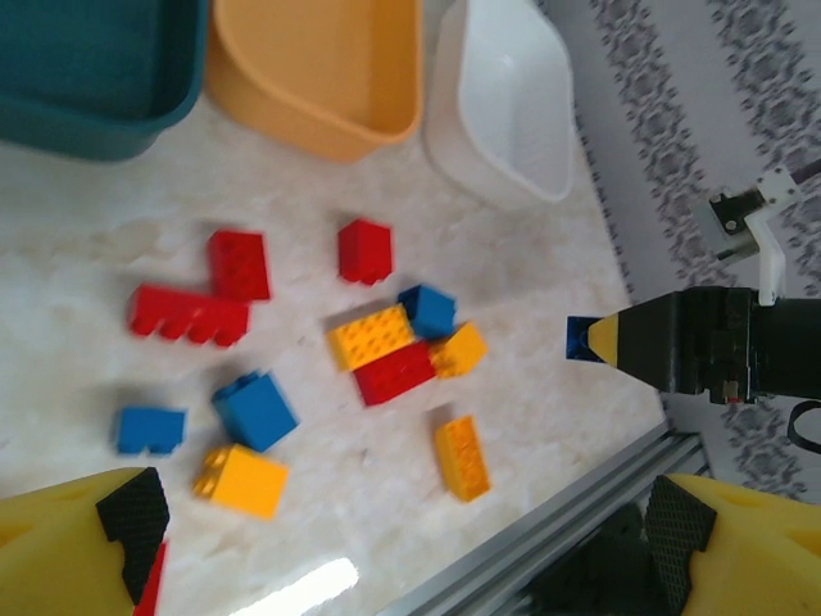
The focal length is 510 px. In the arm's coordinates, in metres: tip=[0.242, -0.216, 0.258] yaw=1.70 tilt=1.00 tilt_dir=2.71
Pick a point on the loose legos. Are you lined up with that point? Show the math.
Loose legos: pixel (257, 408)
Spot straight below the gripper: (119, 490)
Gap right in the image ≈ 0.060 m
Gap up in the image ≈ 0.047 m
Image right, in the arm's axes = (cos(yaw), sin(yaw)) = (cos(1.70), sin(1.70)) = (-0.129, 0.992)
Image up, in the arm's axes = (-sin(yaw), cos(yaw)) = (-0.992, -0.129)
Move = gap right · image right + gap up · image up = 0.060 · (-0.129, 0.992) + 0.047 · (-0.992, -0.129) = (-0.054, 0.053) m
New position = tip + move = (0.242, -0.216) + (-0.054, 0.053) = (0.188, -0.163) m
Distance to move = √((-0.054)² + 0.053²) = 0.076 m
Lined up (within 0.02 m)? 0.076 ≥ 0.02, so no
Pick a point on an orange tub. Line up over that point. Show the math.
Orange tub: pixel (321, 64)
Spot straight below the gripper: (119, 490)
Gap right in the image ≈ 0.093 m
Gap up in the image ≈ 0.345 m
Image right, in the arm's axes = (cos(yaw), sin(yaw)) = (cos(1.70), sin(1.70)) = (-0.129, 0.992)
Image up, in the arm's axes = (-sin(yaw), cos(yaw)) = (-0.992, -0.129)
Move = gap right · image right + gap up · image up = 0.093 · (-0.129, 0.992) + 0.345 · (-0.992, -0.129) = (-0.354, 0.048) m
New position = tip + move = (0.242, -0.216) + (-0.354, 0.048) = (-0.112, -0.168) m
Distance to move = √((-0.354)² + 0.048²) = 0.357 m
Lined up before moving (within 0.02 m)? 0.357 ≥ 0.02, so no
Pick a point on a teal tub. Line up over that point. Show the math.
Teal tub: pixel (90, 77)
Spot straight below the gripper: (119, 490)
Gap right in the image ≈ -0.060 m
Gap up in the image ≈ 0.242 m
Image right, in the arm's axes = (cos(yaw), sin(yaw)) = (cos(1.70), sin(1.70)) = (-0.129, 0.992)
Image up, in the arm's axes = (-sin(yaw), cos(yaw)) = (-0.992, -0.129)
Move = gap right · image right + gap up · image up = -0.060 · (-0.129, 0.992) + 0.242 · (-0.992, -0.129) = (-0.232, -0.091) m
New position = tip + move = (0.242, -0.216) + (-0.232, -0.091) = (0.010, -0.307) m
Distance to move = √((-0.232)² + (-0.091)²) = 0.249 m
Lined up before moving (within 0.02 m)? 0.249 ≥ 0.02, so no
